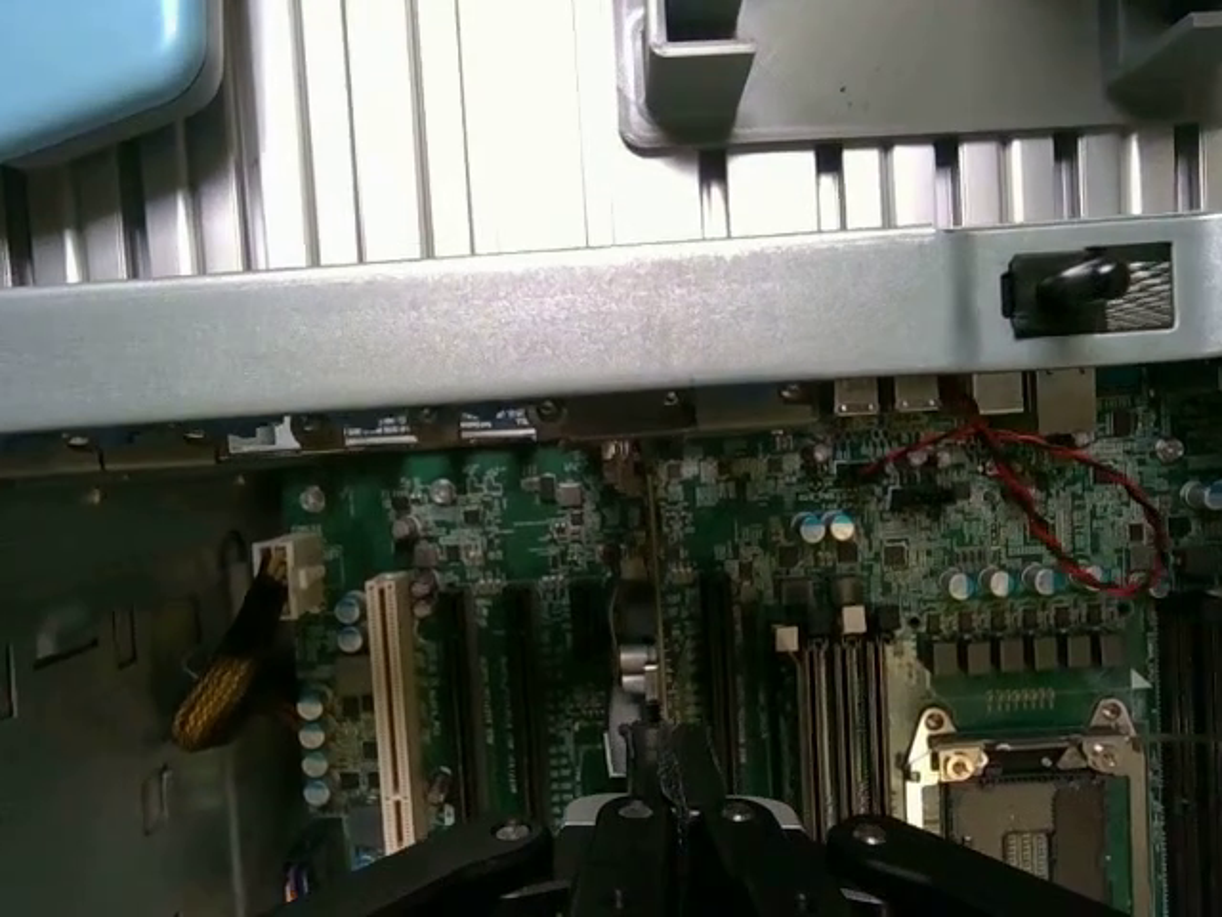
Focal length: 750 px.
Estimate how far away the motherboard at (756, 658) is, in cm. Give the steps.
True size ~ 28.5 cm
Endpoints: (298, 677), (1192, 640)
Apparent size = sqrt((1192 - 298)**2 + (677 - 640)**2) = 895 px
Depth = focal length * true size / apparent size = 750 * 28.5 / 895 = 23.9 cm
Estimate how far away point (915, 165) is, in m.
0.250
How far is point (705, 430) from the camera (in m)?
0.130
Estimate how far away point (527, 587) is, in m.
0.238
